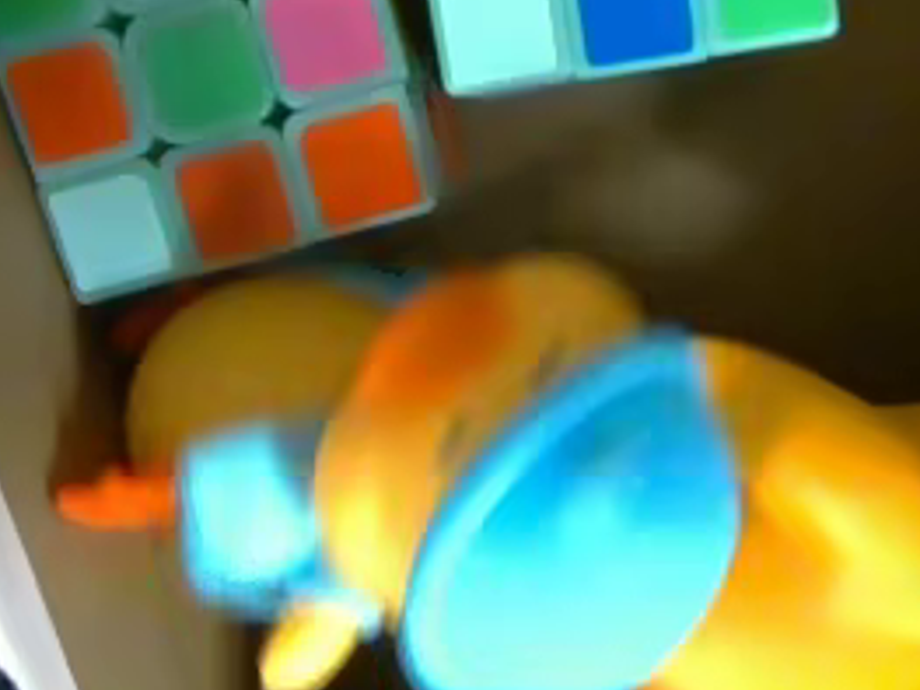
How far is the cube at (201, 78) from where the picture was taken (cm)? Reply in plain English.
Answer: The estimated depth of the cube at (201, 78) from the camera is 16.0 cm.
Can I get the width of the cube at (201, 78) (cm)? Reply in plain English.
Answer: The breadth of the cube at (201, 78) is about 1.8 cm.
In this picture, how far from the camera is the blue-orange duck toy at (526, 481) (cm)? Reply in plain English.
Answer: The blue-orange duck toy at (526, 481) is at a depth of 13.8 cm.
